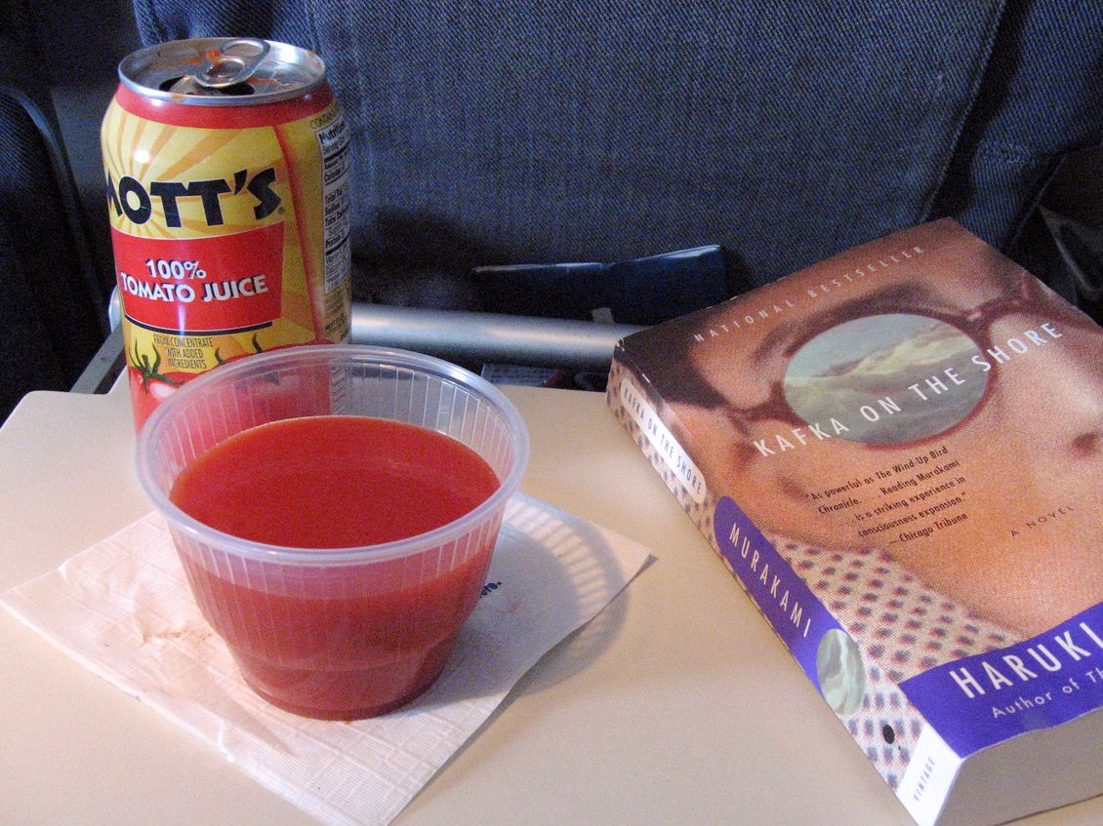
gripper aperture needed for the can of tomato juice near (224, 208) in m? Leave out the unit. 0.062
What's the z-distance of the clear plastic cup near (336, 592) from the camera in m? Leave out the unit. 0.364
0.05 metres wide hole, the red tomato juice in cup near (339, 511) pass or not No
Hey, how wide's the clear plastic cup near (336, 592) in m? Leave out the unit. 0.088
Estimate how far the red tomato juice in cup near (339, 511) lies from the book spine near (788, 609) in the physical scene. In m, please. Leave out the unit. 0.119
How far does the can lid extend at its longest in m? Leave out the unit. 0.053
